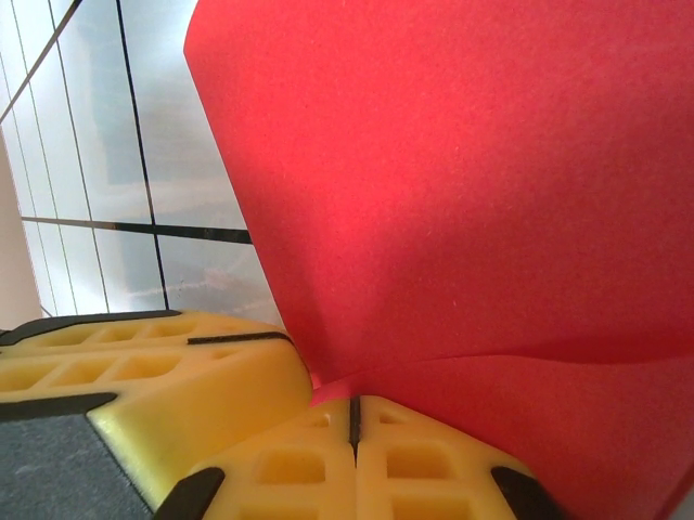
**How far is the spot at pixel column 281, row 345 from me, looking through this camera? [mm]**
91 mm

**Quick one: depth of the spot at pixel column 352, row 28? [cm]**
7.6 cm

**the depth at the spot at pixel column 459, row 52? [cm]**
6.3 cm

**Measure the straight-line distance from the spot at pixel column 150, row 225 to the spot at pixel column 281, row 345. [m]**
0.111 m

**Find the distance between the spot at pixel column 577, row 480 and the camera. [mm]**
60 mm

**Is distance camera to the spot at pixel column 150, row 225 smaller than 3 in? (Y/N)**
N

